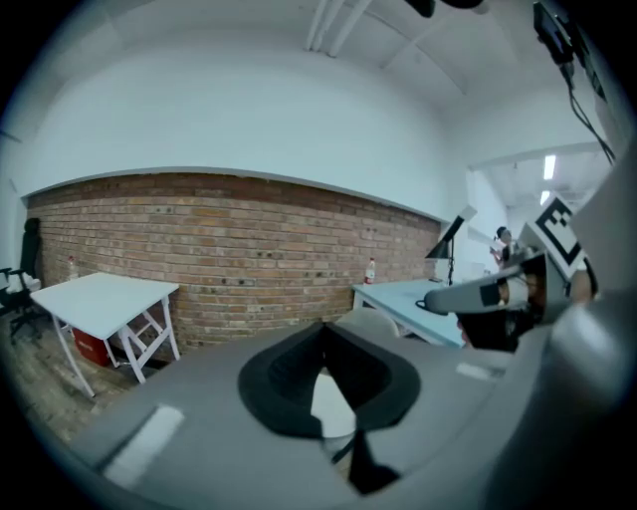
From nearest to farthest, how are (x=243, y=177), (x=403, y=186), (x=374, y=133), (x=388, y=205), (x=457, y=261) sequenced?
(x=243, y=177) < (x=374, y=133) < (x=403, y=186) < (x=388, y=205) < (x=457, y=261)

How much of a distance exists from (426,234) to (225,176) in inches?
73.38

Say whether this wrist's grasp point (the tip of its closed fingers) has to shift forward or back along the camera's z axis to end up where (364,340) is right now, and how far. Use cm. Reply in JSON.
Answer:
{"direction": "back", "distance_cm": 3.2}

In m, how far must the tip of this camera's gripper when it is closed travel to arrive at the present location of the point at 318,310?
1.000

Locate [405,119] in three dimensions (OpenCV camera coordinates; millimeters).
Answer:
(831, -1282, 1076)

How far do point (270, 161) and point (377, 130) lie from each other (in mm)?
884

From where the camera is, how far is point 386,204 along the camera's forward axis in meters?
1.191

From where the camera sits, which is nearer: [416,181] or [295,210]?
[295,210]

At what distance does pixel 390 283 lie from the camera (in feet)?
4.036

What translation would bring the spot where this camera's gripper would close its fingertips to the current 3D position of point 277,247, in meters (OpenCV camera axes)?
(-0.275, -0.067, 0.794)

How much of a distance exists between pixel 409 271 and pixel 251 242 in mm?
1421

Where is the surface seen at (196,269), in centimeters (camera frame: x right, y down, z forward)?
(-73.0, 11.6, 73.7)

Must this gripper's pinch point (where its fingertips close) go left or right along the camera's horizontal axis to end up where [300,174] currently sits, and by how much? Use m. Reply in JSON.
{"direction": "left", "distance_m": 0.123}

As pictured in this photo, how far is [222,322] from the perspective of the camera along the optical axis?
80.6 cm

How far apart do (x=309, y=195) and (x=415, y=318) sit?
92.2 centimetres

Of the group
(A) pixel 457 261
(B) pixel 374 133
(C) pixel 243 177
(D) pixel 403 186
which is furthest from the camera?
(A) pixel 457 261

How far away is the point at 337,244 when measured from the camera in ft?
3.453

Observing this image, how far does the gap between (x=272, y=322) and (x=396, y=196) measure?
1.280 meters

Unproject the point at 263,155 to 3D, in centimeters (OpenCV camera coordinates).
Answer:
(-31.0, -50.9, 71.0)

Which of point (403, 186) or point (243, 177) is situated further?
point (403, 186)

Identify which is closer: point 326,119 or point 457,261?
point 326,119

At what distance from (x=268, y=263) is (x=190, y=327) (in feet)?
2.246

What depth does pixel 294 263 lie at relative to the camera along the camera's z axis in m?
0.950

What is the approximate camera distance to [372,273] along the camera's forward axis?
104.0 cm

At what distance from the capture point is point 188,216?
2.291 feet

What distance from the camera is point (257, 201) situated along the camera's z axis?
0.839m

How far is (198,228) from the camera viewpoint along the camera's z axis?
0.727 meters
